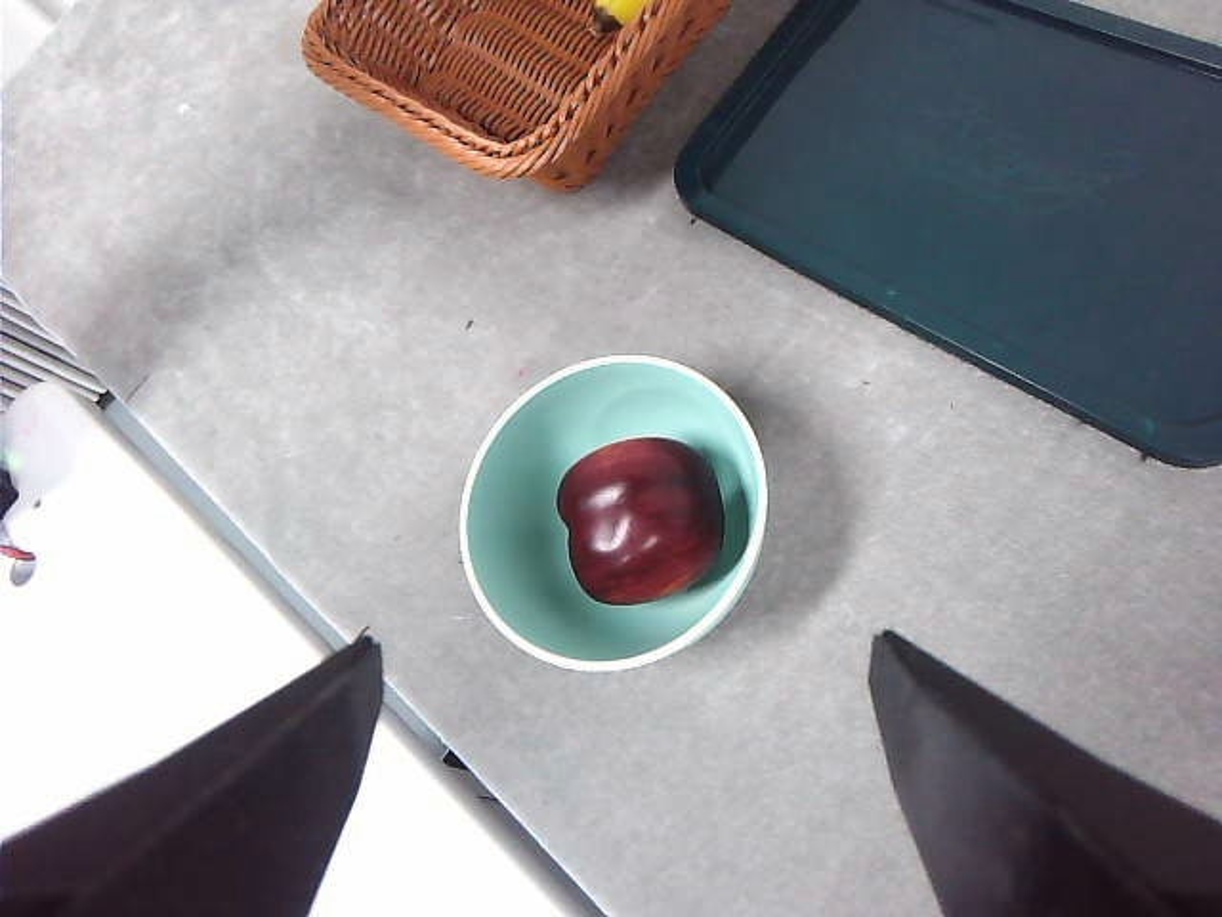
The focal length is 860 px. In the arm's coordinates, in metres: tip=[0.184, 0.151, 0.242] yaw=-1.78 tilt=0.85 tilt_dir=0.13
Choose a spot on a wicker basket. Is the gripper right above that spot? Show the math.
Wicker basket: pixel (506, 85)
Spot straight below the gripper: (841, 770)
Error right in the image ~ -0.142 m
Error up in the image ~ 0.353 m
Image right, in the arm's axes = (cos(yaw), sin(yaw)) = (cos(-1.78), sin(-1.78)) = (-0.208, -0.978)
Image up, in the arm's axes = (-sin(yaw), cos(yaw)) = (0.978, -0.208)
Move = error right * image right + error up * image up = -0.142 * (-0.208, -0.978) + 0.353 * (0.978, -0.208) = (0.375, 0.065) m
Target = tip + move = (0.184, 0.151) + (0.375, 0.065) = (0.559, 0.216) m
Distance to move = sqrt(0.375**2 + 0.065**2) = 0.381 m
Lined up (within 0.02 m)? 0.381 >= 0.02, so no
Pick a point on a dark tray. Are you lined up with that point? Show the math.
Dark tray: pixel (995, 170)
Spot straight below the gripper: (841, 770)
Error right in the image ~ 0.089 m
Error up in the image ~ 0.238 m
Image right, in the arm's axes = (cos(yaw), sin(yaw)) = (cos(-1.78), sin(-1.78)) = (-0.208, -0.978)
Image up, in the arm's axes = (-sin(yaw), cos(yaw)) = (0.978, -0.208)
Move = error right * image right + error up * image up = 0.089 * (-0.208, -0.978) + 0.238 * (0.978, -0.208) = (0.214, -0.137) m
Target = tip + move = (0.184, 0.151) + (0.214, -0.137) = (0.398, 0.014) m
Distance to move = sqrt(0.214**2 + (-0.137)**2) = 0.254 m
Lined up (within 0.02 m)? 0.254 >= 0.02, so no
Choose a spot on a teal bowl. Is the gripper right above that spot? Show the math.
Teal bowl: pixel (596, 402)
Spot straight below the gripper: (841, 770)
Error right in the image ~ -0.078 m
Error up in the image ~ 0.139 m
Image right, in the arm's axes = (cos(yaw), sin(yaw)) = (cos(-1.78), sin(-1.78)) = (-0.208, -0.978)
Image up, in the arm's axes = (-sin(yaw), cos(yaw)) = (0.978, -0.208)
Move = error right * image right + error up * image up = -0.078 * (-0.208, -0.978) + 0.139 * (0.978, -0.208) = (0.152, 0.047) m
Target = tip + move = (0.184, 0.151) + (0.152, 0.047) = (0.336, 0.198) m
Distance to move = sqrt(0.152**2 + 0.047**2) = 0.159 m
Lined up (within 0.02 m)? 0.159 >= 0.02, so no
